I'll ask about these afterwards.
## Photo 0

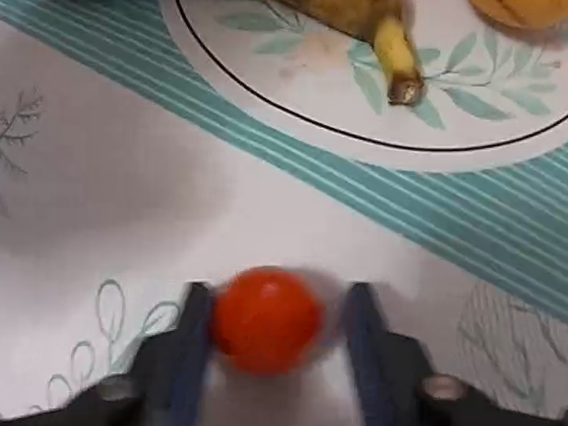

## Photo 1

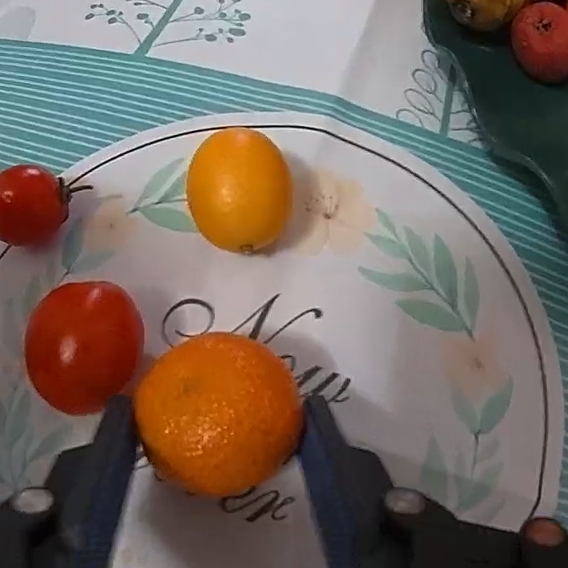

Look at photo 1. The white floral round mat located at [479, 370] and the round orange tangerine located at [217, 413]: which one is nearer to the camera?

round orange tangerine

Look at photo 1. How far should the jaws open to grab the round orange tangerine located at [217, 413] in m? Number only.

0.037

